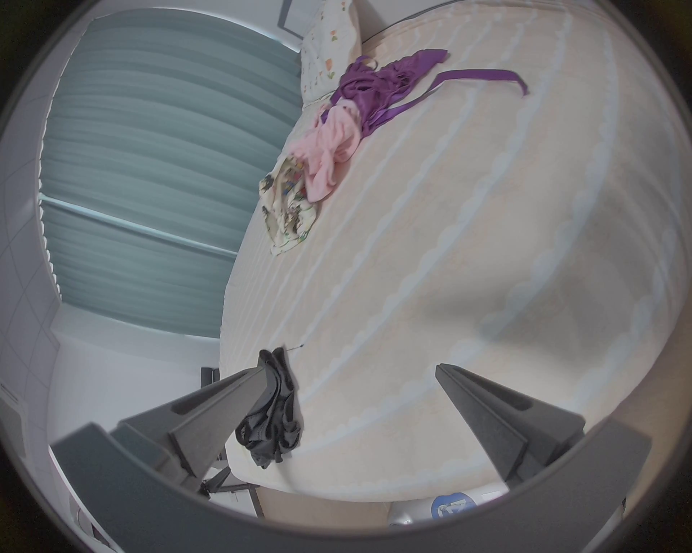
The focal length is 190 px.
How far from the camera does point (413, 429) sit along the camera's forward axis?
0.13 metres

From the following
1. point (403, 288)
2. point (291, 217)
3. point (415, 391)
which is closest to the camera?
point (415, 391)

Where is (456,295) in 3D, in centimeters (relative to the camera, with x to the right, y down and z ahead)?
(8.9, 1.5, 13.7)

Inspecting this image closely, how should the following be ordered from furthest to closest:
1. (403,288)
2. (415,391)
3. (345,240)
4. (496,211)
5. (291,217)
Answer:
(291,217) → (345,240) → (403,288) → (415,391) → (496,211)

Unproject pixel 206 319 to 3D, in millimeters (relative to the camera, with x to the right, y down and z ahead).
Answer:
(-1816, 559, 2070)

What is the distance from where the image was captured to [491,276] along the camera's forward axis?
4.64 inches

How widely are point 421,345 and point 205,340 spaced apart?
304.4cm

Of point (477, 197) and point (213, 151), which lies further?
point (213, 151)

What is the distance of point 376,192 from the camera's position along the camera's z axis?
9.44 inches

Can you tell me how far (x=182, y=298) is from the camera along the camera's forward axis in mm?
1742

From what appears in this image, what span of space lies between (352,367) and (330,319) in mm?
76

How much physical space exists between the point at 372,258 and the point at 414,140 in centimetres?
16.8

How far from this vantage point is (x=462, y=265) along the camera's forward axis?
0.14m

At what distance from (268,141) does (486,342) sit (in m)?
1.68

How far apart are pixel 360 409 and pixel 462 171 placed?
0.27 metres

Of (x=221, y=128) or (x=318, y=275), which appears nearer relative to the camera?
(x=318, y=275)

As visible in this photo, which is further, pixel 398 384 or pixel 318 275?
pixel 318 275

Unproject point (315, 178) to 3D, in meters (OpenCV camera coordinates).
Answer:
(-0.056, -0.184, 0.322)

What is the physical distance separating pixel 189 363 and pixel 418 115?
301.5 centimetres

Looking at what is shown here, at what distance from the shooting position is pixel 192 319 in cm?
197.2

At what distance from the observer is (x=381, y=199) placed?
22.9cm

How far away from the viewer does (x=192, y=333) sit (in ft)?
6.89

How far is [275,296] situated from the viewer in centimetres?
43.8
